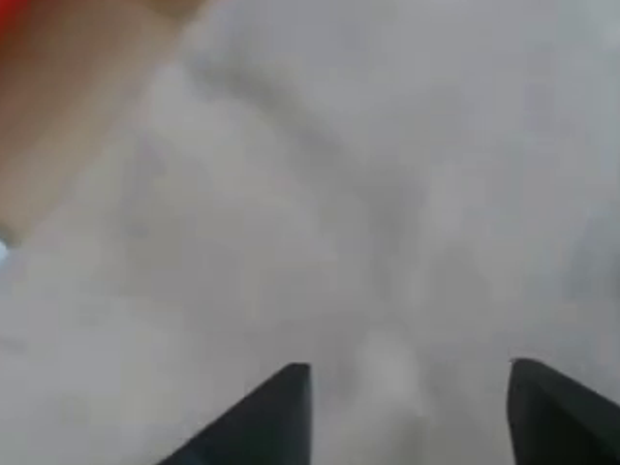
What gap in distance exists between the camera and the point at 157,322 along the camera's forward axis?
128 millimetres

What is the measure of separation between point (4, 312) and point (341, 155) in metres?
0.08

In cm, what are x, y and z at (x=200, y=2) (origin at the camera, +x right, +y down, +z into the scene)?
(-2.3, -4.8, 13.7)

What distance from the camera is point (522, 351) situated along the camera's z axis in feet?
0.41

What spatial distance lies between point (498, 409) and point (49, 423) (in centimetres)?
9.4

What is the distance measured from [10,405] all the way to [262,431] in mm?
85

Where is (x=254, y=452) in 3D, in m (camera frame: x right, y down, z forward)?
(-0.006, 0.025, 0.071)

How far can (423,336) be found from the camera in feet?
0.41

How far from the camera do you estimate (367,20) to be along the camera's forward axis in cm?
12.6

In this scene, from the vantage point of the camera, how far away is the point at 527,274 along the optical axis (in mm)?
125

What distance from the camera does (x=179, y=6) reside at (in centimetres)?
13.8

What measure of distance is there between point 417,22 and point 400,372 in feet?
0.23

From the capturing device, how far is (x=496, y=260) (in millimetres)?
125

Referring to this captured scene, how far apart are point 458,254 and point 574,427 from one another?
55 millimetres

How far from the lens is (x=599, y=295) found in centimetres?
12.3

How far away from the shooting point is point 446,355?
126 mm

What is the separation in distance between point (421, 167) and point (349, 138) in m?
0.01

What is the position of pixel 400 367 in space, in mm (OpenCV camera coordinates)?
(19, 27, 126)
